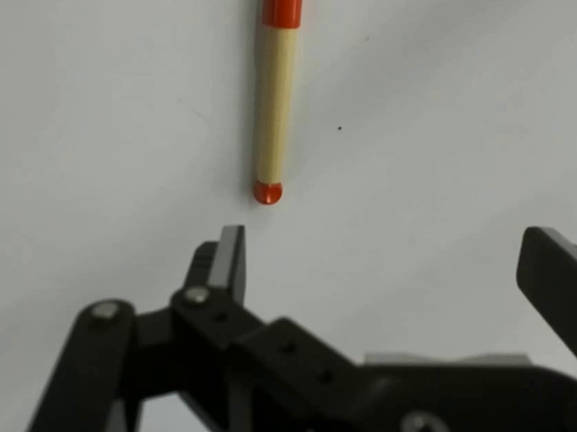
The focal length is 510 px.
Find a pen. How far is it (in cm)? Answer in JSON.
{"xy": [278, 87], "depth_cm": 22.7}
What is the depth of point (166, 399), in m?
0.309
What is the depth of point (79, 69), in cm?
22.7
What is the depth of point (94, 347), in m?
0.096
